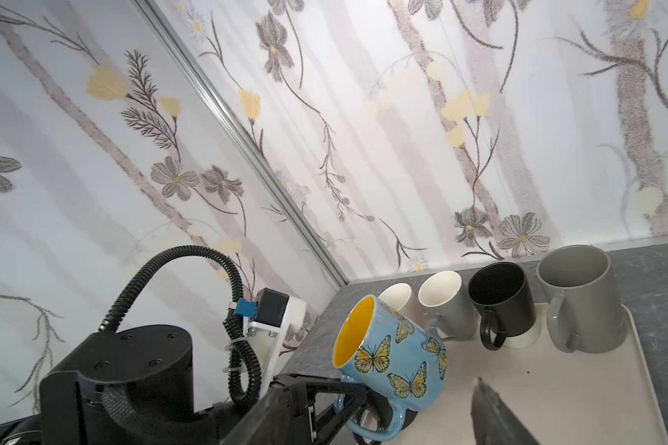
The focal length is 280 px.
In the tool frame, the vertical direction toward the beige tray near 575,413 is down.
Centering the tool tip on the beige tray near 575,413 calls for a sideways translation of 240 mm right.
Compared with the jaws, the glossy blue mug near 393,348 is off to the right.
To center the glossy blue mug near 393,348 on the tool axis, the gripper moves 18 mm right and 133 mm down.
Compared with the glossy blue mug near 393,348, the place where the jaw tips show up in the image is lower.
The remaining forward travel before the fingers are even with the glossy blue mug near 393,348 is 154 mm.
